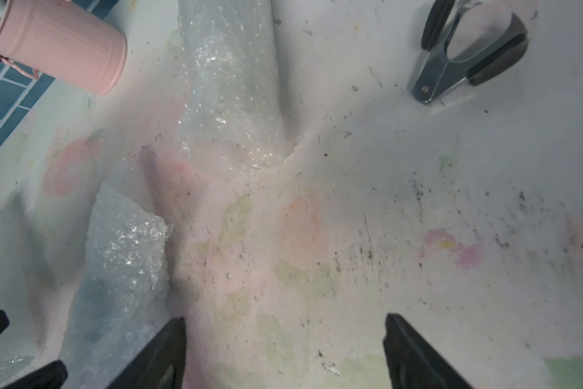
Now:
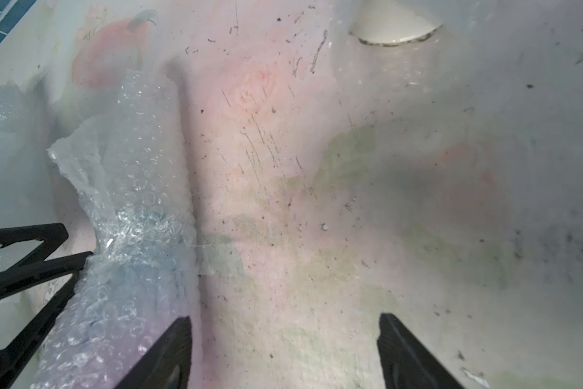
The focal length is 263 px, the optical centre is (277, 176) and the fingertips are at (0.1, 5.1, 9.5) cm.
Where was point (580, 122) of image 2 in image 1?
[353, 174]
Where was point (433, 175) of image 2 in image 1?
[286, 223]
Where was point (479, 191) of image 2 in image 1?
[312, 229]
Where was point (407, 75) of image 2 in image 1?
[260, 157]
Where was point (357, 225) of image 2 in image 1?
[248, 269]
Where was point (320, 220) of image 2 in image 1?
[225, 271]
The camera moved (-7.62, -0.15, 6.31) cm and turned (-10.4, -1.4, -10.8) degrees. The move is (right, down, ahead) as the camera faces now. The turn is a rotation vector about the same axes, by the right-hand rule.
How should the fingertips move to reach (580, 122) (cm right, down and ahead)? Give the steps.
Same point in image 1: (353, 174)
Lens distortion: small
With the camera's turn undone = (353, 174) rotated by (10.4, 1.4, 10.8) degrees = (365, 141)
Disparity in x = 365 - 580 = -215 px
Pixels from centre = 365 - 277 = 88 px
Depth = (focal length * move right - pixels from centre * move ahead) / disparity = (263 * (-7.62) - 88 * 6.31) / (-215) = (-2004.06 - 555.28) / (-215) = -2559.34 / (-215) = 11.9 cm
Right of the camera = (x - centre x) * depth / focal length = (580 - 277) * 11.9 / 263 = 13.7 cm
Down from the camera = (y - centre y) * depth / focal length = (122 - 176) * 11.9 / 263 = -2.4 cm
Offset = (right, down, depth) - fingertips = (13.7, -2.4, 11.9) - (0.1, 5.1, 9.5) = (13.6, -7.5, 2.4) cm
Between the fingers? no
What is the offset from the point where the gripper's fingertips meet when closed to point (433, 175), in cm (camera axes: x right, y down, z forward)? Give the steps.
Same point in image 1: (286, 223)
Lens distortion: small
With the camera's turn undone = (286, 223) rotated by (10.4, 1.4, 10.8) degrees = (288, 177)
Disparity in x = 288 - 433 = -145 px
Pixels from centre = 288 - 277 = 11 px
Depth = (focal length * move right - pixels from centre * move ahead) / disparity = (263 * (-7.62) - 11 * 6.31) / (-145) = (-2004.06 - 69.41) / (-145) = -2073.47 / (-145) = 14.3 cm
Right of the camera = (x - centre x) * depth / focal length = (433 - 277) * 14.3 / 263 = 8.5 cm
Down from the camera = (y - centre y) * depth / focal length = (175 - 176) * 14.3 / 263 = -0.1 cm
Offset = (right, down, depth) - fingertips = (8.5, -0.1, 14.3) - (0.1, 5.1, 9.5) = (8.4, -5.2, 4.8) cm
Between the fingers? no
